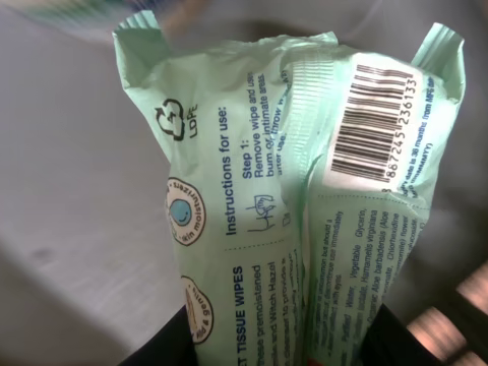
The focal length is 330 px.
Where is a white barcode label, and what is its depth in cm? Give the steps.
Pixel: (376, 127)
Edges: (359, 189), (395, 61)
Span in the image = √((395 - 359)² + (189 - 61)²) = 133 px
Physical span ≈ 2.6 cm
Distance from the camera = focal length × physical span / span in the image = 330 × 2.6 / 133 = 6.5 cm
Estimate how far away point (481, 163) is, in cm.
12.6
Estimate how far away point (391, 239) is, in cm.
6.4
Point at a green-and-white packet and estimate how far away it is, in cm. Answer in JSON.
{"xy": [265, 110], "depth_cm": 6.1}
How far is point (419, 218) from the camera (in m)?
0.065
